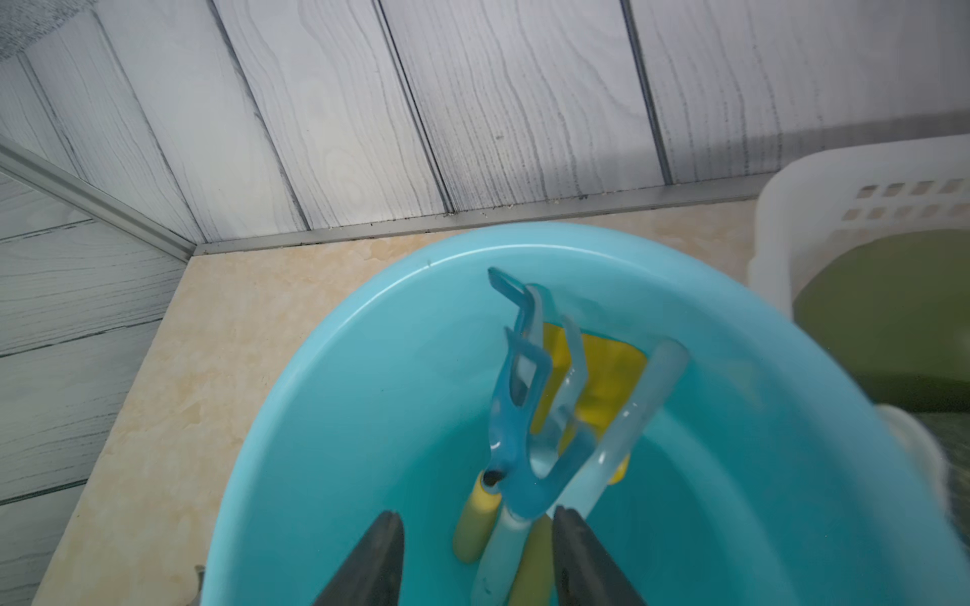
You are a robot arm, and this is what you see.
Input: What lateral and vertical jog brings the TCP onto the line toward the light-blue plastic bucket located at (367, 294)? (in centimeters)
Output: 5.0 to the left and 3.2 up
Input: Would the hand remain short of the light-blue plastic bucket located at (367, 294) following a 4.1 centimetres forward move along its axis? Write 1 for yes and 0 for no.
Output: 1
